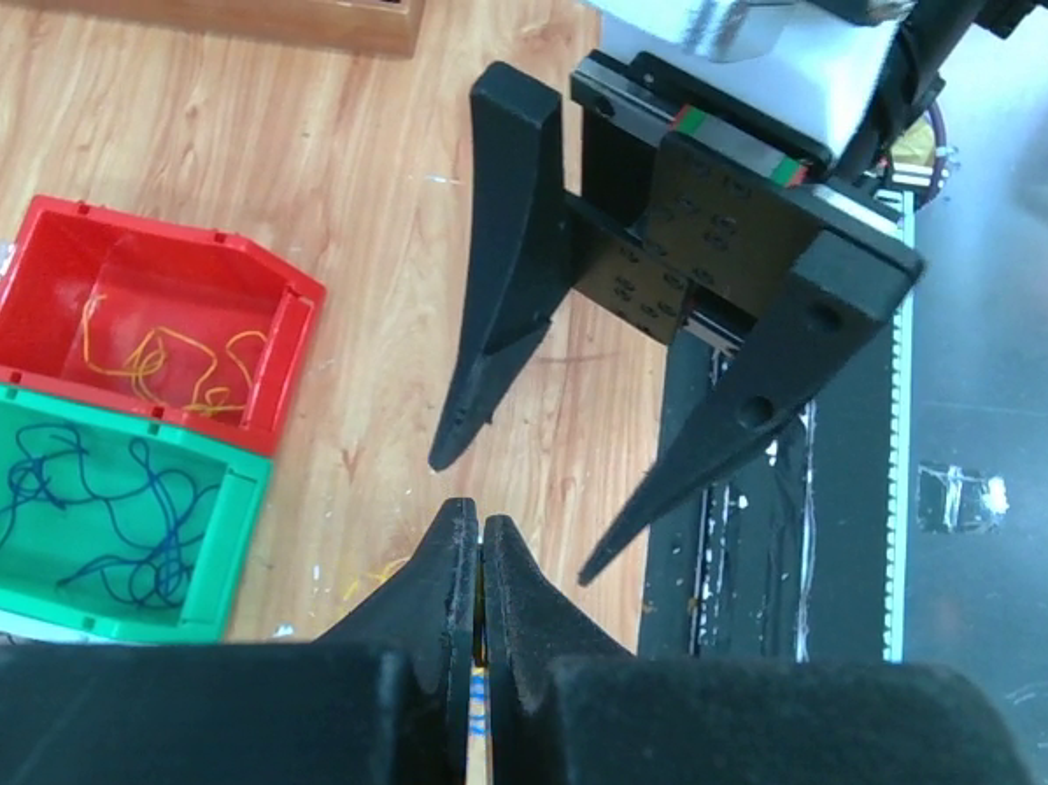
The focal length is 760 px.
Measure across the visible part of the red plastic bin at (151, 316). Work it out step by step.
Physical span ≈ 18.3 cm
Opposite edges: (2, 277), (303, 360)
Span in the image = √((303 − 2)² + (360 − 277)²) = 312 px
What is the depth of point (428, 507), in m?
0.502
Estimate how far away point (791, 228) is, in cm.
16.0
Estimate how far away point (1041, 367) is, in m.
0.519
